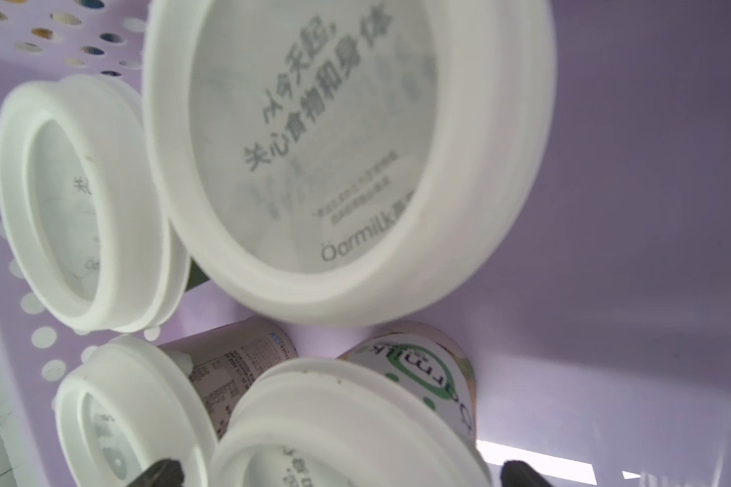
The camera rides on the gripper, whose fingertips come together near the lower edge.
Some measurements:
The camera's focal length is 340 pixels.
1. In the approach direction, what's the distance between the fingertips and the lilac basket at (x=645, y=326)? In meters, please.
~0.021 m
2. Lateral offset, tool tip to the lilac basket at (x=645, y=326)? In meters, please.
0.088 m to the right
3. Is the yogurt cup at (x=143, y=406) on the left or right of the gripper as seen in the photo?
Left
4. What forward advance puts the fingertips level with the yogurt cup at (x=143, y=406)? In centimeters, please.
~1.2 cm
